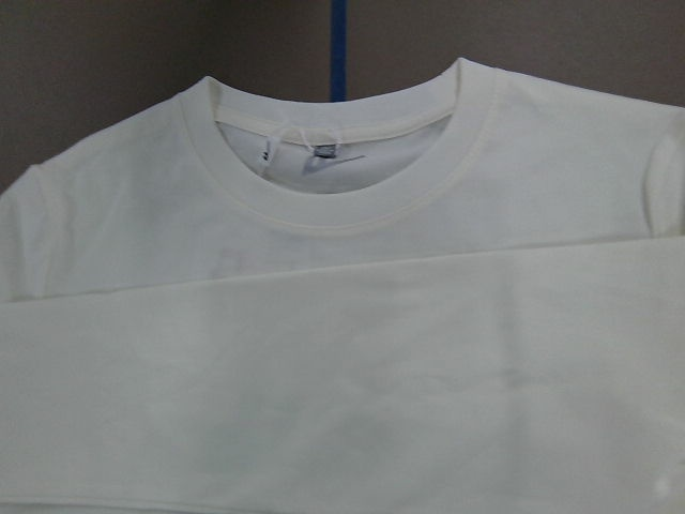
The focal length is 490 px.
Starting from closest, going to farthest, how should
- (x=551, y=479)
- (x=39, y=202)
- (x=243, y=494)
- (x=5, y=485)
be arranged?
(x=551, y=479) → (x=243, y=494) → (x=5, y=485) → (x=39, y=202)

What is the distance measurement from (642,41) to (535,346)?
7.54 inches

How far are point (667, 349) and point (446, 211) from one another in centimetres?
13.8

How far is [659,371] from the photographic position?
0.858ft

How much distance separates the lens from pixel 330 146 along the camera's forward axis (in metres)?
0.310

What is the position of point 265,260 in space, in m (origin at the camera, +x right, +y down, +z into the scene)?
(-0.048, 0.003, 0.304)

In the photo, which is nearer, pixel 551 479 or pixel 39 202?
pixel 551 479

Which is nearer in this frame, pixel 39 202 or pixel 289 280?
pixel 289 280

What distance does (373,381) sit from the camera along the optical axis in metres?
0.282

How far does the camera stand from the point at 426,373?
27.9 centimetres

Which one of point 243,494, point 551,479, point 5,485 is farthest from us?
point 5,485

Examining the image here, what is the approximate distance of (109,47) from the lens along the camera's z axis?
347 mm

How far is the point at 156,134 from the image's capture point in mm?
330

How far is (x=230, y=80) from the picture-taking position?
0.329m

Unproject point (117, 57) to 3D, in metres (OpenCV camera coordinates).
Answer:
(-0.158, -0.138, 0.345)

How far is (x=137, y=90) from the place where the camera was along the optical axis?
1.109 ft

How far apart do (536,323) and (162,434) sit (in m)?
0.226

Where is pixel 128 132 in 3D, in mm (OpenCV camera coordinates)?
(-145, -83, 333)

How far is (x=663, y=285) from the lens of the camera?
0.880 ft

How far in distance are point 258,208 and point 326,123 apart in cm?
6.9

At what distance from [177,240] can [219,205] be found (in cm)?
3.5

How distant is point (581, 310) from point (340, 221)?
14.5 centimetres

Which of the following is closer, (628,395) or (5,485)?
(628,395)
